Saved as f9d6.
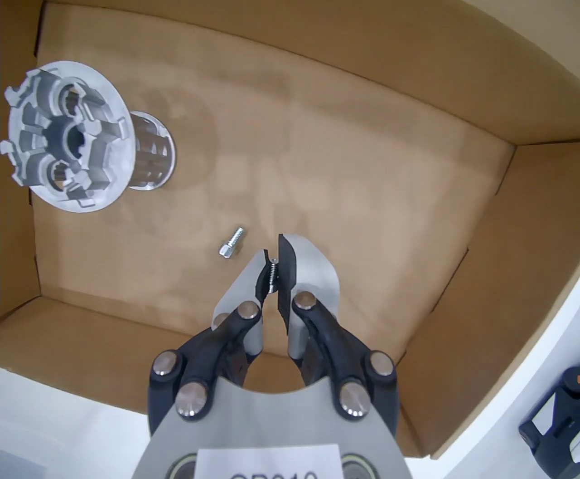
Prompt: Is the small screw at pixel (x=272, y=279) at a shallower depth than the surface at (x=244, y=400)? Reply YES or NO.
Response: NO

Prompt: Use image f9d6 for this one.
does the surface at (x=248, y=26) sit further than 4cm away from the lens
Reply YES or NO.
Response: YES

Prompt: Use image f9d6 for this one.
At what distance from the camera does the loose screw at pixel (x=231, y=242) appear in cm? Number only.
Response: 14.7

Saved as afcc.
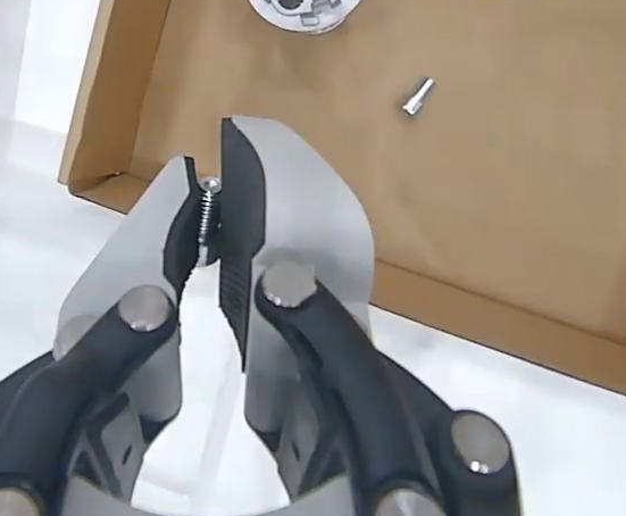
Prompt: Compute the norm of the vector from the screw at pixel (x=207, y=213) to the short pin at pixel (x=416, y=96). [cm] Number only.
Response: 20.1

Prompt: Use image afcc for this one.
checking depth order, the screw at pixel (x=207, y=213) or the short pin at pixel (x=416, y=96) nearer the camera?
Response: screw

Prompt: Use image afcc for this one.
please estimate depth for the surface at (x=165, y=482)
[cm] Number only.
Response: 37.1

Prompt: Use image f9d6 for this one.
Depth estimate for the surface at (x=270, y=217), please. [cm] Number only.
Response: 15.2

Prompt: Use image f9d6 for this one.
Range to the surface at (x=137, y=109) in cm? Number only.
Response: 13.0

